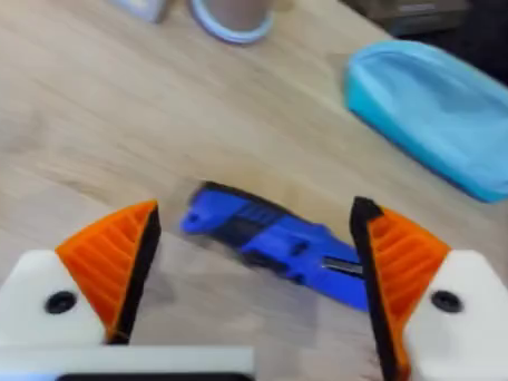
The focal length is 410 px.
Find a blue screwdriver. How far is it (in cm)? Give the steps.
Pixel: (269, 242)
Edge pixels: (271, 269), (295, 216)
Span in pixels = sqrt((295 - 271)**2 + (269 - 216)**2) = 58 px
Physical span ~ 4.6 cm
Depth = focal length * physical span / span in pixels = 410 * 4.6 / 58 = 32.5 cm
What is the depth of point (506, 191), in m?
0.424
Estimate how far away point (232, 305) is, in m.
0.322
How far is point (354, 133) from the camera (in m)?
0.412
